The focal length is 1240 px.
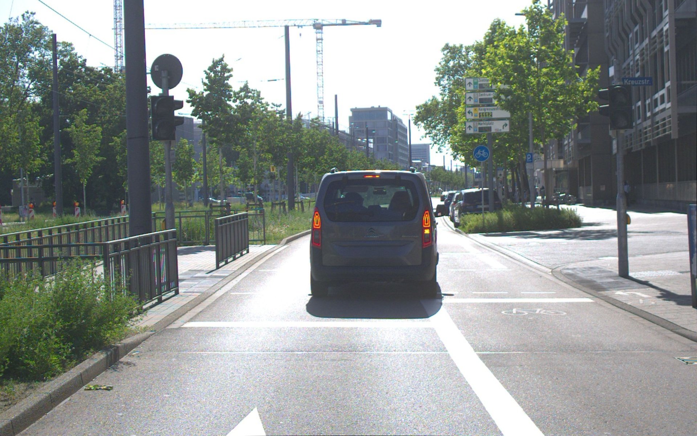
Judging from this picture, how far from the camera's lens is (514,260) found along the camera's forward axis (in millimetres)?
26293

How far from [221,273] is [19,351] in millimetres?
13954

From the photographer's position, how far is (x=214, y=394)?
31.1ft

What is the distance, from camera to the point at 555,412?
28.3ft

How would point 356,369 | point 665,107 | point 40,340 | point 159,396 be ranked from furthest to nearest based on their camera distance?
point 665,107 → point 356,369 → point 40,340 → point 159,396

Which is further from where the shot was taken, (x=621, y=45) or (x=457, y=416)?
(x=621, y=45)

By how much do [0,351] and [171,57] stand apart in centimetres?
1286

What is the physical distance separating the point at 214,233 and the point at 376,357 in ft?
77.6

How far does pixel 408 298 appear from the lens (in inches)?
677

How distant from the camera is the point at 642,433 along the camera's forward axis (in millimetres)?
7910

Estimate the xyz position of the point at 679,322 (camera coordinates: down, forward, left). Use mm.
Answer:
(1233, 14159, -3789)

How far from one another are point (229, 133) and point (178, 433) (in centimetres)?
2884

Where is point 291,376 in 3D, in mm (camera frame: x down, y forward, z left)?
(1352, 10364, 458)

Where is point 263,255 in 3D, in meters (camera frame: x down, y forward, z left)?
(0.94, 27.59, 1.84)

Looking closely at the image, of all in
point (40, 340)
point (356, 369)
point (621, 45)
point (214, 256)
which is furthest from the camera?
point (621, 45)

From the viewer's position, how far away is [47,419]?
8.25m

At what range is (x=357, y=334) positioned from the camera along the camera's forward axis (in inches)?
521

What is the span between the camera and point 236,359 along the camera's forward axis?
11267 millimetres

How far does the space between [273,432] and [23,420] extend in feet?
5.22

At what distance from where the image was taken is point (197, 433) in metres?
7.97

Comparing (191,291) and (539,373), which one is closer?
(539,373)

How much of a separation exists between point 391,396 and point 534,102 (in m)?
37.6

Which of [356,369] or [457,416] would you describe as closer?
[457,416]
